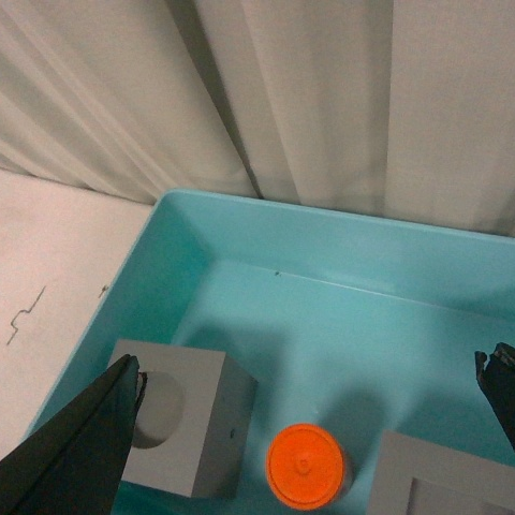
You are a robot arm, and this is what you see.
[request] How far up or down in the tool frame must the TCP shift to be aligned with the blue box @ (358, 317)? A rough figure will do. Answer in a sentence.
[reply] Move the gripper 152 millimeters down.
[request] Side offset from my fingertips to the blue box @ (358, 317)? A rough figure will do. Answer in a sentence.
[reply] It's 75 millimeters to the right.
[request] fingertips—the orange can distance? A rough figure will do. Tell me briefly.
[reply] 172 millimeters from the fingertips.
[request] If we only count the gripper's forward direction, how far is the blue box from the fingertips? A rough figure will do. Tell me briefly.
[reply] Close to 215 millimeters.
